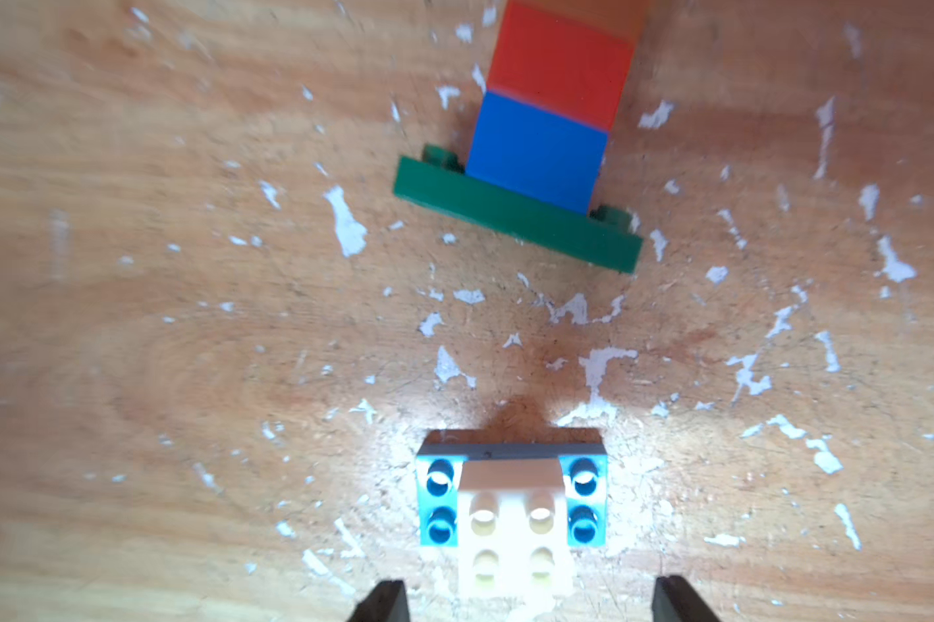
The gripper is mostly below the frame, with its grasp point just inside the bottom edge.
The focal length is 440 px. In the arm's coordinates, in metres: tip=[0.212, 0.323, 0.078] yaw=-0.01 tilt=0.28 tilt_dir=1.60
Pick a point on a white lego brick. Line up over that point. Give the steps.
White lego brick: at (515, 540)
Where the gripper would land: (534, 520)
Gap right in the picture: about -0.006 m
Gap up in the picture: about -0.006 m
Picture right, in the arm's axes = (cos(yaw), sin(yaw)) = (cos(-0.01), sin(-0.01)) = (1.000, -0.010)
Picture up, in the arm's axes = (-sin(yaw), cos(yaw)) = (0.010, 1.000)
Move = gap right * picture right + gap up * picture up = -0.006 * (1.000, -0.010) + (-0.006) * (0.010, 1.000) = (-0.006, -0.006) m
Target = tip + move = (0.212, 0.323) + (-0.006, -0.006) = (0.206, 0.317) m
Length of the move = sqrt((-0.006)^2 + (-0.006)^2) = 0.008 m
Lined up before moving (within 0.02 m)? 0.008 < 0.02, so yes
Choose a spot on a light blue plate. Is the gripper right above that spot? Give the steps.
Light blue plate: at (439, 504)
Where the gripper would land: (534, 520)
Gap right in the picture: about -0.032 m
Gap up in the picture: about -0.007 m, after correcting for the viewing angle (in raw pixels, the point is above the landing spot)
Picture right, in the arm's axes = (cos(yaw), sin(yaw)) = (cos(-0.01), sin(-0.01)) = (1.000, -0.010)
Picture up, in the arm's axes = (-sin(yaw), cos(yaw)) = (0.010, 1.000)
Move = gap right * picture right + gap up * picture up = -0.032 * (1.000, -0.010) + (-0.007) * (0.010, 1.000) = (-0.032, -0.007) m
Target = tip + move = (0.212, 0.323) + (-0.032, -0.007) = (0.180, 0.316) m
Length of the move = sqrt((-0.032)^2 + (-0.007)^2) = 0.033 m
Lined up (within 0.02 m)? 0.033 >= 0.02, so no
